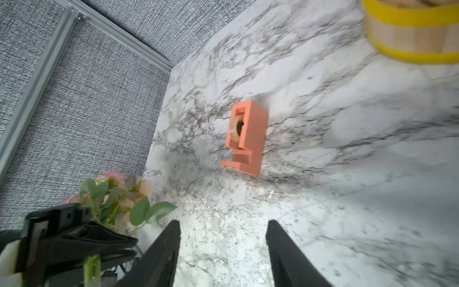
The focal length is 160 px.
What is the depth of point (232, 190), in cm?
32.1
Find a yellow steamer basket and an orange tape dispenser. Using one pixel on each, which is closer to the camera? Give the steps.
Yellow steamer basket: at (404, 42), depth: about 17.5 cm
Orange tape dispenser: at (246, 135), depth: about 26.1 cm
Depths: 17.5 < 26.1
Closer to the camera: yellow steamer basket
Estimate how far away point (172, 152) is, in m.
0.559
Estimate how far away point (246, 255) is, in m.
0.263
